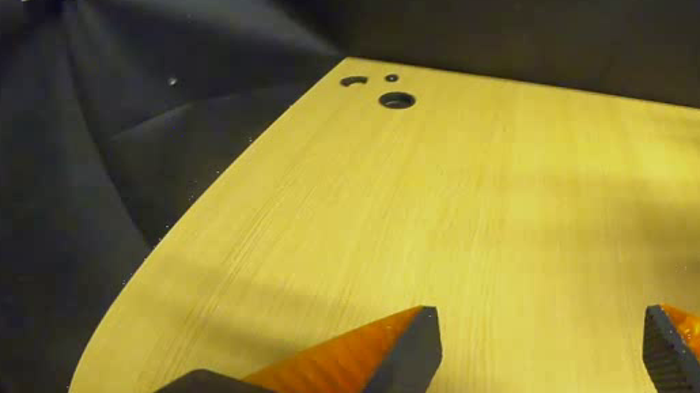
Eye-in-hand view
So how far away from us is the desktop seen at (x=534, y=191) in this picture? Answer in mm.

436 millimetres

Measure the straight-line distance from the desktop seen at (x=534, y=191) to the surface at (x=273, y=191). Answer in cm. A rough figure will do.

28 centimetres

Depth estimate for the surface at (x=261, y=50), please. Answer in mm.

699 millimetres

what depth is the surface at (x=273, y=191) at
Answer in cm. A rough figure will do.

47 centimetres

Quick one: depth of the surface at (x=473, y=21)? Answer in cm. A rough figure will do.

57 centimetres

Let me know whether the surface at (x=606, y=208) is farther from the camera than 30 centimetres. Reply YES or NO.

YES

